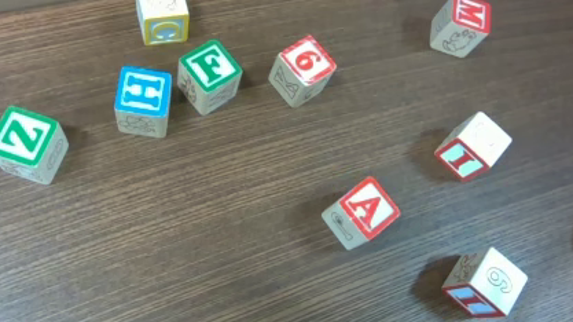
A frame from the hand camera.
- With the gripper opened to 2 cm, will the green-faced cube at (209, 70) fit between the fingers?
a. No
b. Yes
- a.
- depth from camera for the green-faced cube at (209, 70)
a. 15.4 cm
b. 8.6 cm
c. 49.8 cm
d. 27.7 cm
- d.
